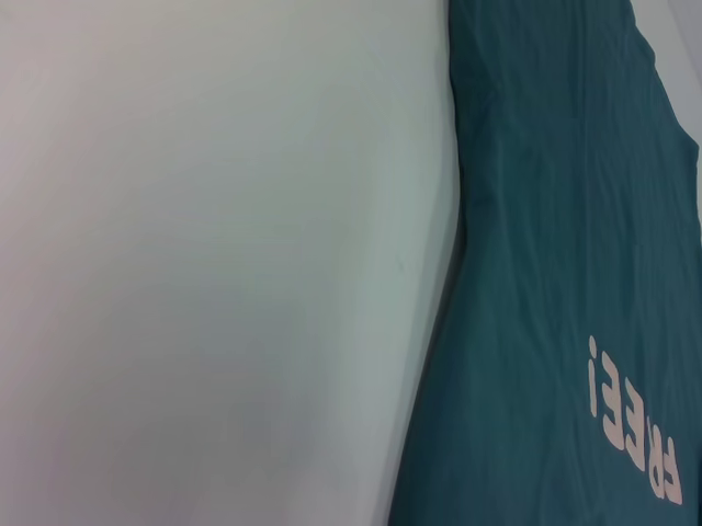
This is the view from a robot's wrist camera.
1. Give me the range from the camera to pixel (433,401). Answer in inches. Roughly is fine.
The depth is 9 inches.
2. Give me the range from the camera to pixel (270,226). Answer in inches. Roughly is fine.
The depth is 7 inches.
3. Give me the range from the camera to pixel (144,414). Answer in inches. Roughly is fine.
The depth is 6 inches.
4. Give me the range from the camera to pixel (547,80). Answer in inches. Roughly is fine.
The depth is 17 inches.
